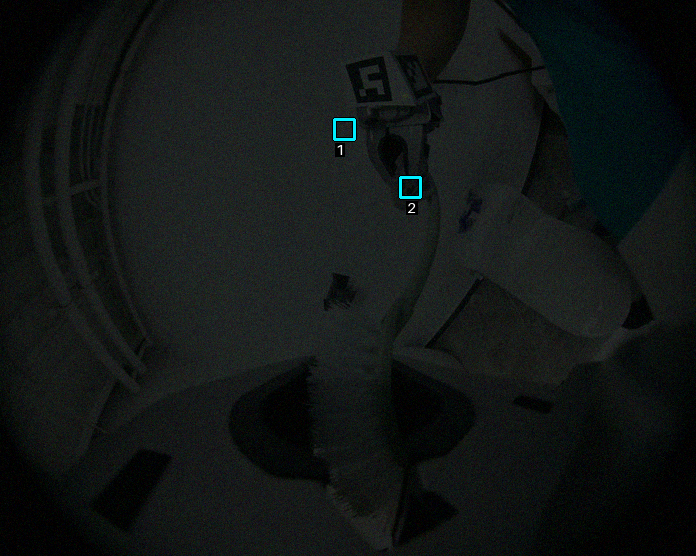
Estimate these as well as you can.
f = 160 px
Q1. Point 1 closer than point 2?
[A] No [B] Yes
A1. A

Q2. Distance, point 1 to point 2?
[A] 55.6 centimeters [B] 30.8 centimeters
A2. A

